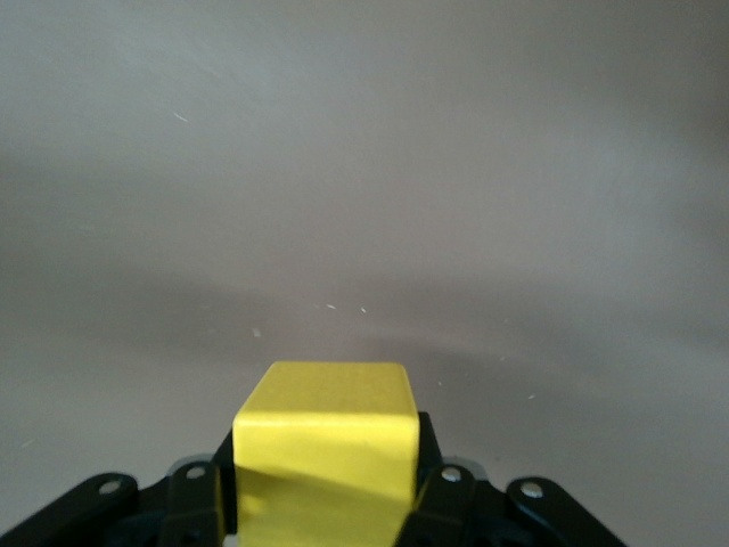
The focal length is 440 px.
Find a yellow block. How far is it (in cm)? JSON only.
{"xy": [325, 432], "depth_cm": 11.5}
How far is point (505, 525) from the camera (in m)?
0.10
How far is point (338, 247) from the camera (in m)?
0.28
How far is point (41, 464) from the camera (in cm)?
32.0
